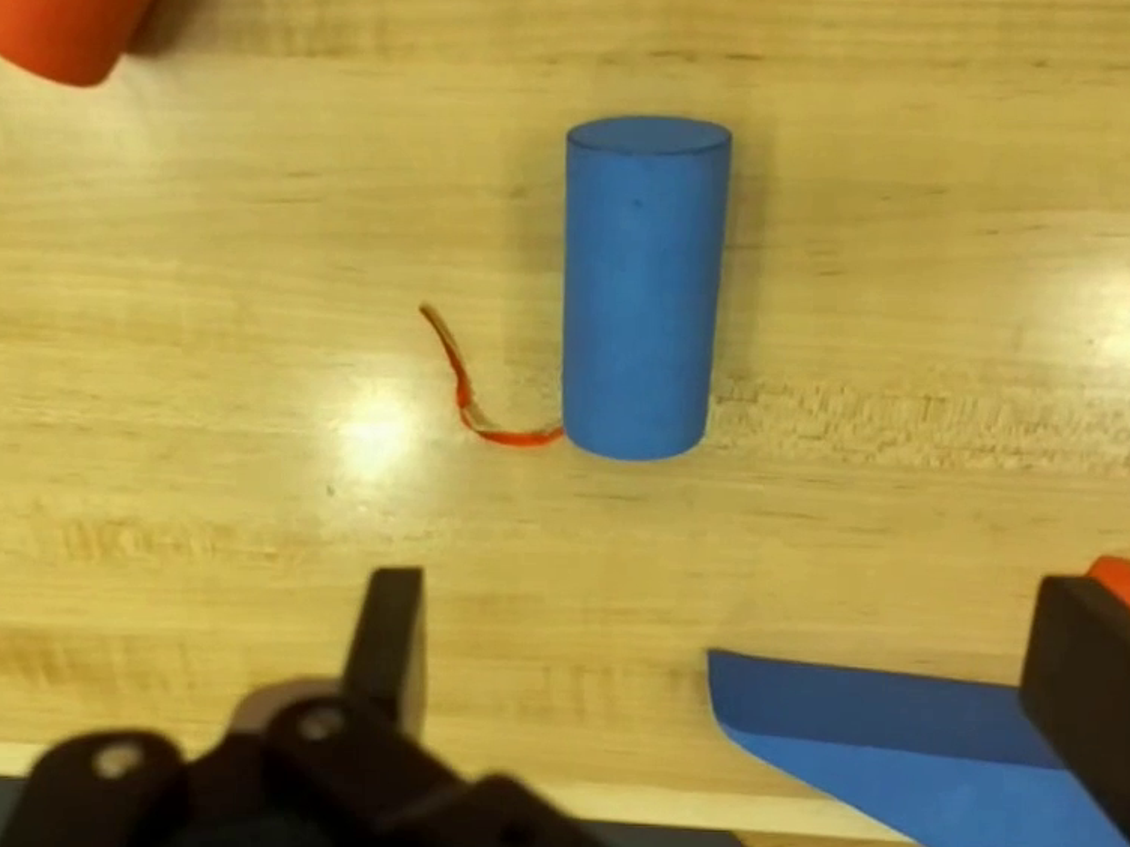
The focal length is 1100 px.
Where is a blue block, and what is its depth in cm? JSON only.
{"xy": [648, 164], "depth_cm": 24.6}
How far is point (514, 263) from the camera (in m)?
0.30
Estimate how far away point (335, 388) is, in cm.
32.6
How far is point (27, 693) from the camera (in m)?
0.40
